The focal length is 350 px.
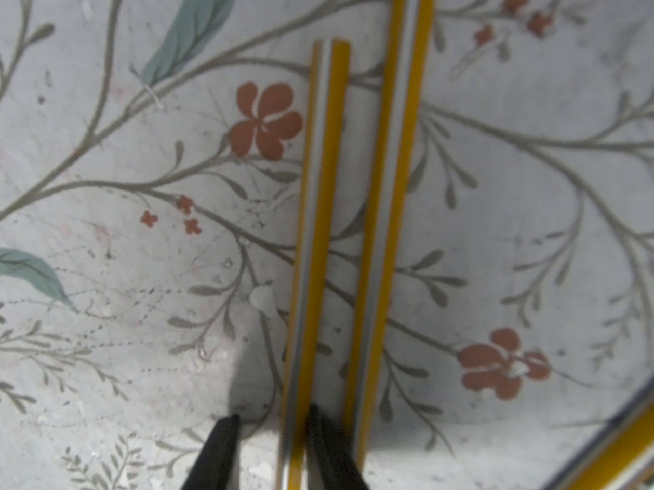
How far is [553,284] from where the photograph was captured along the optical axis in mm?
83

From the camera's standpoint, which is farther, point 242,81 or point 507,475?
point 507,475

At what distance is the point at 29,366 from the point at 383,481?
0.329ft

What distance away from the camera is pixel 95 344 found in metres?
0.089

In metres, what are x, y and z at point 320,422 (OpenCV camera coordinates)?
(-0.003, 0.042, 0.089)

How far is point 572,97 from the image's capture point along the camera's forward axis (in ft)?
0.233

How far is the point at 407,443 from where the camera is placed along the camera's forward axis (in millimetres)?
97

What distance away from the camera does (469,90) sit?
0.230 ft

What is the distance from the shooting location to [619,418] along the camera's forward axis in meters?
0.093

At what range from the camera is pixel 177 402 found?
94 millimetres

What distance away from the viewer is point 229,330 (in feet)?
0.285

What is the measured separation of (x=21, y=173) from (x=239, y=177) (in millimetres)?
54

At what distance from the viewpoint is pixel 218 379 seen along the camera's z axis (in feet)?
0.300

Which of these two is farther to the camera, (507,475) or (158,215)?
(507,475)

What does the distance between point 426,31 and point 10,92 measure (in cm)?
8.9

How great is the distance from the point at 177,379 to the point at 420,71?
9.1cm

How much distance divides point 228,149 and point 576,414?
100 mm

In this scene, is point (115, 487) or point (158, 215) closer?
point (158, 215)

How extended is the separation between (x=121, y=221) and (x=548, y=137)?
92 millimetres

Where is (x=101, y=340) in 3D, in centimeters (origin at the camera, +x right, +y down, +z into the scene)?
(-6.2, 2.5, 8.8)

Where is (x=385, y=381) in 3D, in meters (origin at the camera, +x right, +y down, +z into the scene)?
(0.014, 0.032, 0.091)
